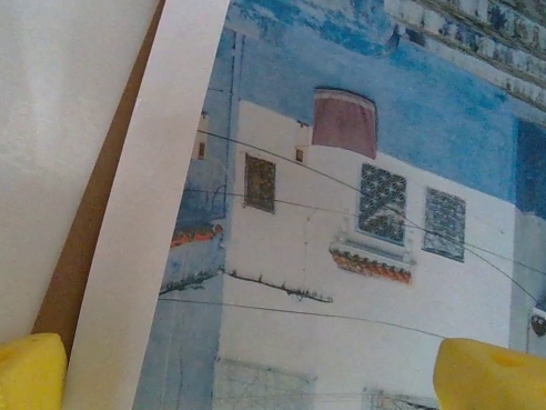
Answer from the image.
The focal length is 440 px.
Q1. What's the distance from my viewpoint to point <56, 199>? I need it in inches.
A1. about 3.9 in

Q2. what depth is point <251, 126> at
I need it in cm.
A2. about 12.0 cm

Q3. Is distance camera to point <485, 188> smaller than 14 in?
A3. yep

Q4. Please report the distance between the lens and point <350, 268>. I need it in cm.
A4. about 12.7 cm

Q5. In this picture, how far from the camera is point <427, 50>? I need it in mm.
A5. about 149 mm

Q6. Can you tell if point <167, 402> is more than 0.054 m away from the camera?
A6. yep

